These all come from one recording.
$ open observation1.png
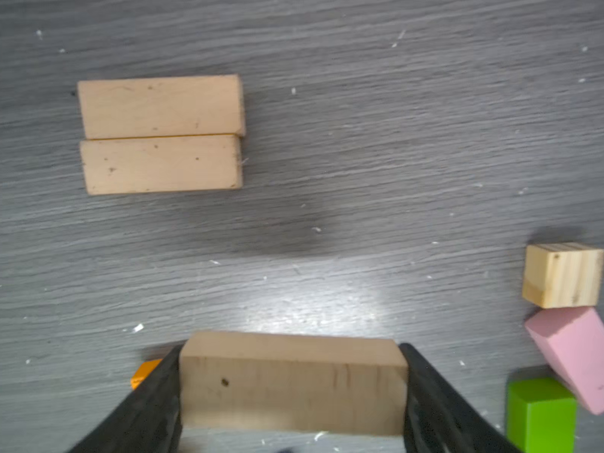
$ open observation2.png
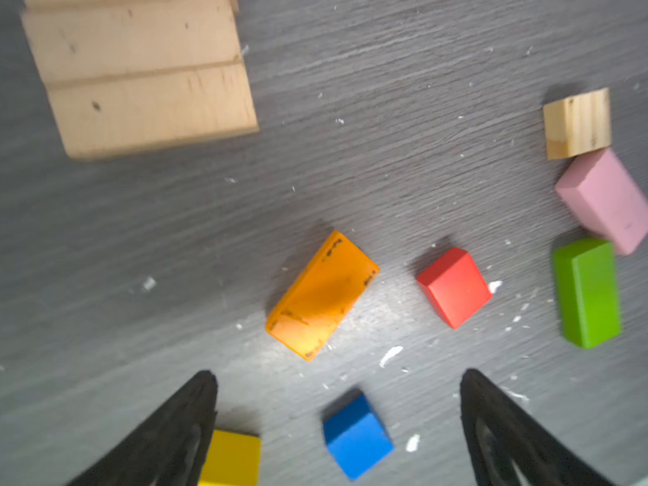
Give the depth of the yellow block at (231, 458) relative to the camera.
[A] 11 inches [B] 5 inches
B

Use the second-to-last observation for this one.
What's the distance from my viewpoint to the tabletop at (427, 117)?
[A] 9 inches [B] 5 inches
B

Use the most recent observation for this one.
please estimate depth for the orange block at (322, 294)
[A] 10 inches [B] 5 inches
B

